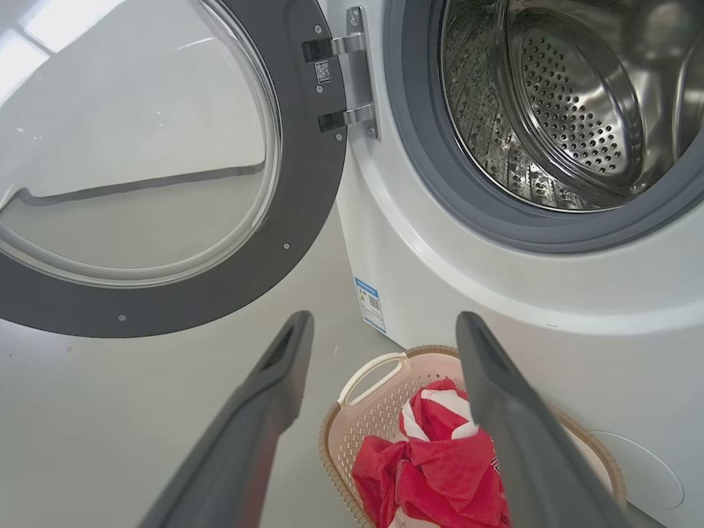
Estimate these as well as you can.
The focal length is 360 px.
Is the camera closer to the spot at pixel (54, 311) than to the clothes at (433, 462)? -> Nope
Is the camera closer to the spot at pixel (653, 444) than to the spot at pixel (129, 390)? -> Yep
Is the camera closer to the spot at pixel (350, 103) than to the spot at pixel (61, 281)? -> Nope
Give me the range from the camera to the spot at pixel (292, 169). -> 463 millimetres
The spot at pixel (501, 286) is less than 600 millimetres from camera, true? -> Yep
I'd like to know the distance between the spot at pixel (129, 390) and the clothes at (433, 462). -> 672 millimetres
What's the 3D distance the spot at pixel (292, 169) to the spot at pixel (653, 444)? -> 505 millimetres
